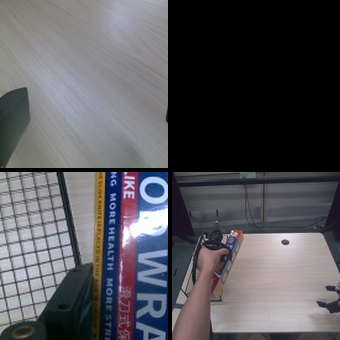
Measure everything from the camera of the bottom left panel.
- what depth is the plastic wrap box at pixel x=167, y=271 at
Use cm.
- 8.6 cm.
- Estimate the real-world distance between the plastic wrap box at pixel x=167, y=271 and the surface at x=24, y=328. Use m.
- 0.047 m.
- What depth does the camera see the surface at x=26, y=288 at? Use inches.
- 11.1 in.
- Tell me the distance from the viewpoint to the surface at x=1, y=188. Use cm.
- 29.2 cm.
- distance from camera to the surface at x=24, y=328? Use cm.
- 7.2 cm.
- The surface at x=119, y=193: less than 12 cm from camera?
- Yes.
